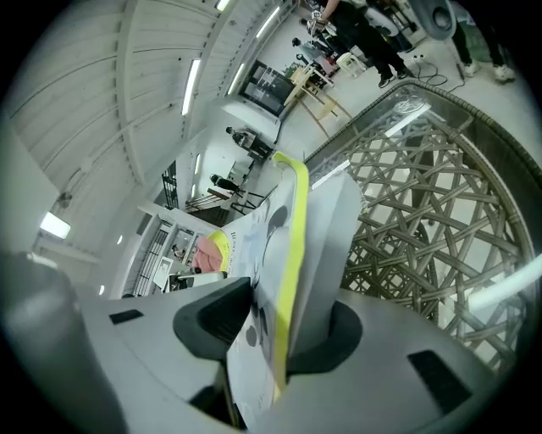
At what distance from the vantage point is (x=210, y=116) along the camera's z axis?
3.69m

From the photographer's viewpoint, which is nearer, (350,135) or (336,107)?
(350,135)

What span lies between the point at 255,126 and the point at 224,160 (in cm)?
198.5

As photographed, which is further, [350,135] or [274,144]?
[274,144]

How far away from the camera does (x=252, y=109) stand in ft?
15.18

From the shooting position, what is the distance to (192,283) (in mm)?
198

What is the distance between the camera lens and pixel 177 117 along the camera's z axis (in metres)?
2.40

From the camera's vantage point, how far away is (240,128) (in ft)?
13.18

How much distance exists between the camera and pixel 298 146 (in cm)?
231.6

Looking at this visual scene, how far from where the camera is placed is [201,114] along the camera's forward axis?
348.7 centimetres

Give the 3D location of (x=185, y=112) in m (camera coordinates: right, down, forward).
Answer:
(-1.827, -2.219, 2.053)

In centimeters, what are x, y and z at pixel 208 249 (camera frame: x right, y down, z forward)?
(-53.1, 31.2, 103.6)

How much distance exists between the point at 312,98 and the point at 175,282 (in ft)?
15.52

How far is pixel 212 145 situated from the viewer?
4.61 metres

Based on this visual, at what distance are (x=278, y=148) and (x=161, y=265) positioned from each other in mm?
4139

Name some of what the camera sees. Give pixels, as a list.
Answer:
- lattice (423, 211)
- book (288, 236)

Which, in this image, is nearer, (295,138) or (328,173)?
(328,173)

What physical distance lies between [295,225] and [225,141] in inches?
216.59
